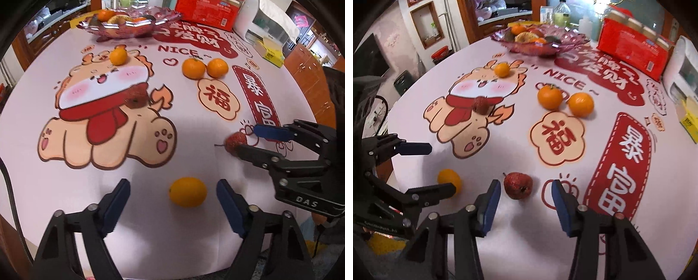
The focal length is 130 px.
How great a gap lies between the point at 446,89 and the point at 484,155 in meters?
0.227

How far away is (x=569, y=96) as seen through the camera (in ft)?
0.711

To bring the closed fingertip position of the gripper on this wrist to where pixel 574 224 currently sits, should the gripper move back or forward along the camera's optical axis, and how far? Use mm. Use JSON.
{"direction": "back", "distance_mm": 64}

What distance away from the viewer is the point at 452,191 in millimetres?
117

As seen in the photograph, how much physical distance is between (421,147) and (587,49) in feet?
1.778

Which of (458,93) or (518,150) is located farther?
(458,93)

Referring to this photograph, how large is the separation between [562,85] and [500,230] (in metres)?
0.263

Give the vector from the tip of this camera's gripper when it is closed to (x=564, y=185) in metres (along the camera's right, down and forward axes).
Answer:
(0.045, 0.009, 0.022)

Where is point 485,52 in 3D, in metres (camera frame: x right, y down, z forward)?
(-0.134, -0.325, 0.343)

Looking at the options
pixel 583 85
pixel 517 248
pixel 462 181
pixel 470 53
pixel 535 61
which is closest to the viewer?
pixel 517 248

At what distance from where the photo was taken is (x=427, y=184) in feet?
0.523

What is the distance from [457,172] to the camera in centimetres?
16.6

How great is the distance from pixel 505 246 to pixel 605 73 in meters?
0.406

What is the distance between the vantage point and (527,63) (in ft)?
0.910

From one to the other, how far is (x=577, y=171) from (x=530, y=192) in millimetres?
66

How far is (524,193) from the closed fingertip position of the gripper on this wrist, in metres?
0.011

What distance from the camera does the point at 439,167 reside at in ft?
0.559

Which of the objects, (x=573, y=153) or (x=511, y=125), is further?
(x=511, y=125)

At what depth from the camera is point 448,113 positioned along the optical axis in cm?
21.9

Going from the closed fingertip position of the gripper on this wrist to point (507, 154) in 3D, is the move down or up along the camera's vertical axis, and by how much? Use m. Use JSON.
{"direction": "up", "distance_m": 0.028}

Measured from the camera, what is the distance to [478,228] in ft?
0.200

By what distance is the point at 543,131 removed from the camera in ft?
0.610

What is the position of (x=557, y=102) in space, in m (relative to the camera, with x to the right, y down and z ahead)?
(0.048, -0.067, 0.184)

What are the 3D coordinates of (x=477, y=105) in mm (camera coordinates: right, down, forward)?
(-78, -69, 193)

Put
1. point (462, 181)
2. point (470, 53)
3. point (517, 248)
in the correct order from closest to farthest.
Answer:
point (517, 248)
point (462, 181)
point (470, 53)

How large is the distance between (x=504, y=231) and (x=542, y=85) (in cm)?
24.8
